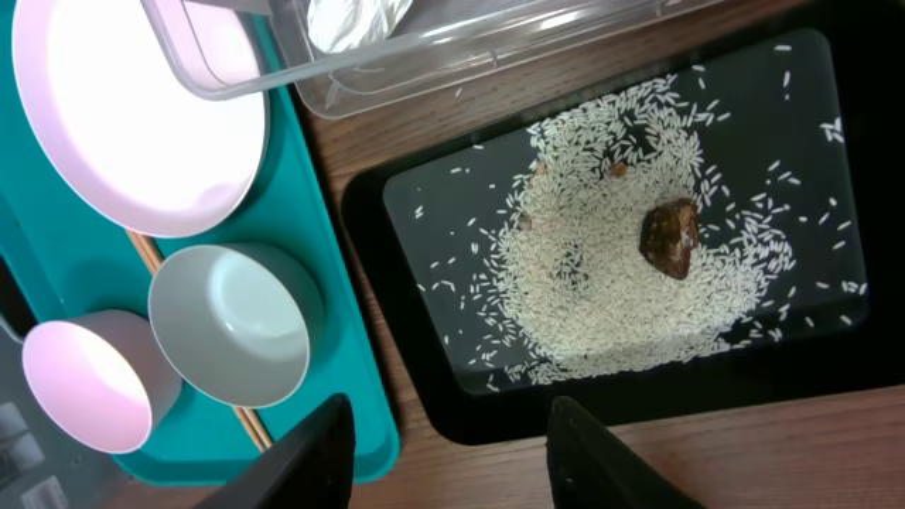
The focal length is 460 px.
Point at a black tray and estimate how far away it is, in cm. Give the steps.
Pixel: (835, 361)
Opposite edges: (362, 263), (893, 187)
Apparent span = sqrt((893 - 362)^2 + (263 - 187)^2) = 536 px
True span: about 27.5 cm
Distance from the camera = focal length * true span / apparent span = 460 * 27.5 / 536 = 23.6 cm
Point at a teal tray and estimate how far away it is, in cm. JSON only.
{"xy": [71, 256], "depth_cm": 37.7}
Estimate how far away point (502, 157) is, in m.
0.270
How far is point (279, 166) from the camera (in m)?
0.307
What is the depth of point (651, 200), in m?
0.256
